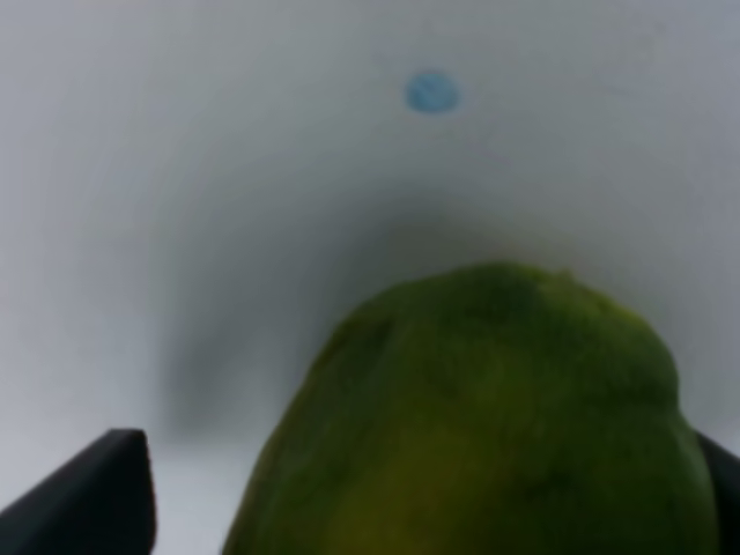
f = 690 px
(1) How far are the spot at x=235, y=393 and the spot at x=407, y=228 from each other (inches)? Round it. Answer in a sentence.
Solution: The straight-line distance between the spot at x=235, y=393 and the spot at x=407, y=228 is 2 in.
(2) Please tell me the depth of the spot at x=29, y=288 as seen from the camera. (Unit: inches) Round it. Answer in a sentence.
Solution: The camera is separated from the spot at x=29, y=288 by 5 in.
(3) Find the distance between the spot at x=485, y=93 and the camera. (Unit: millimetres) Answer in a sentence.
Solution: The distance between the lens and the spot at x=485, y=93 is 113 mm.
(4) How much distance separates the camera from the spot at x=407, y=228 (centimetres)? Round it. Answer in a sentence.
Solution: The estimated depth of the spot at x=407, y=228 from the camera is 12 cm.
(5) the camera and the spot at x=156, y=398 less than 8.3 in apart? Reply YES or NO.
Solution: YES.
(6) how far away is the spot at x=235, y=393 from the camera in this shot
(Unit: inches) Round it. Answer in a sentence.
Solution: The distance from the camera to the spot at x=235, y=393 is 5 in.
